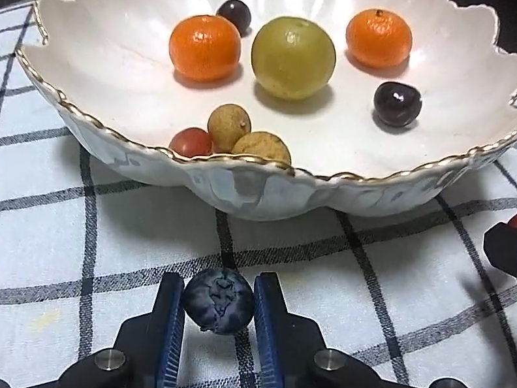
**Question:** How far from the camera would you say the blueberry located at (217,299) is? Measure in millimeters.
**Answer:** Depth: 112 mm.

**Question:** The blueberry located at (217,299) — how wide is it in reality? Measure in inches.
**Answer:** Around 0.8 in, I'd say.

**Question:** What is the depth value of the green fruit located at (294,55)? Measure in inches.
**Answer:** I'd say 7.9 in.

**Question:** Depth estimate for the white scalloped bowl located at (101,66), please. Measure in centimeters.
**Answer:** The camera is 22.8 cm from the white scalloped bowl located at (101,66).

